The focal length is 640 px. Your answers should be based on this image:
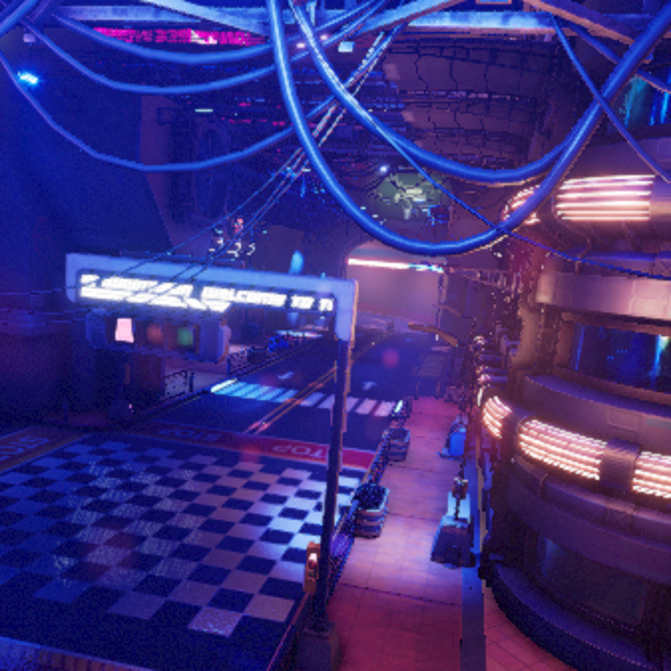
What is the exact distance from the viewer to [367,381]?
43.5 m

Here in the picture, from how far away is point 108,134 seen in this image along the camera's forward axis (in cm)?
2489

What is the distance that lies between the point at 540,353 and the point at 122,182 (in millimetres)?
18448

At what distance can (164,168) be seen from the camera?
9.96 m

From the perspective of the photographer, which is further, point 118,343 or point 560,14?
point 118,343

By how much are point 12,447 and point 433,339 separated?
51442mm

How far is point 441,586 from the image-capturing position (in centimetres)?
1509

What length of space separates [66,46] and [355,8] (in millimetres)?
23463

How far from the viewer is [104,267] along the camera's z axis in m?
11.5

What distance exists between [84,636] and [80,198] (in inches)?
771

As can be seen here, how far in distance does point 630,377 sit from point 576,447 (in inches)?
70.8

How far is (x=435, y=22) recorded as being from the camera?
9147mm

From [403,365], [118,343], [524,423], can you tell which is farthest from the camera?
[403,365]

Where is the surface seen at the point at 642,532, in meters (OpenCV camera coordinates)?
(5.81, 3.78, 11.78)

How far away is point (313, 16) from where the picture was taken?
9.38 meters

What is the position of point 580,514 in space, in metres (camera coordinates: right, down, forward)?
(4.93, 3.66, 12.56)

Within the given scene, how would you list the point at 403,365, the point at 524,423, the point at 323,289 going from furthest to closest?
the point at 403,365 > the point at 524,423 > the point at 323,289

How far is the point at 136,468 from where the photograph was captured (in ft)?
72.3

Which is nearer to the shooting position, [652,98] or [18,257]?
[652,98]

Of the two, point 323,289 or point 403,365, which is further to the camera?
point 403,365

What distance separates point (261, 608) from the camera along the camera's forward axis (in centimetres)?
1372

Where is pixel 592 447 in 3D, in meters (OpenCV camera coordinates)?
(4.73, 2.11, 11.61)

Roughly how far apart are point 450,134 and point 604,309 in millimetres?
13961
